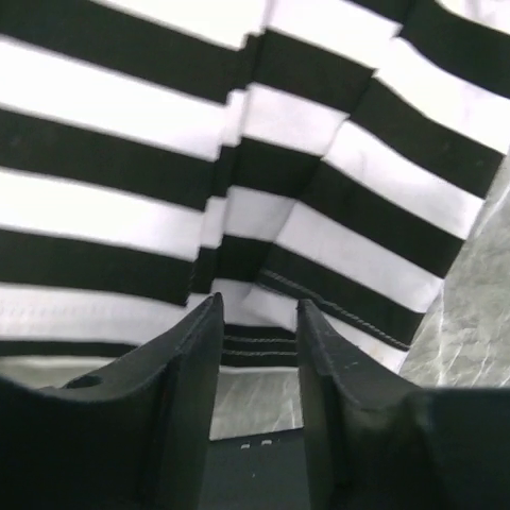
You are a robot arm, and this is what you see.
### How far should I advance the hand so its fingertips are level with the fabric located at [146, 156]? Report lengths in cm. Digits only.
4.1

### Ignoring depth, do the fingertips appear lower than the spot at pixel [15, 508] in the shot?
no

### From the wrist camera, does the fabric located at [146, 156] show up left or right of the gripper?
left

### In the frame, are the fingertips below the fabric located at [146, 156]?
yes

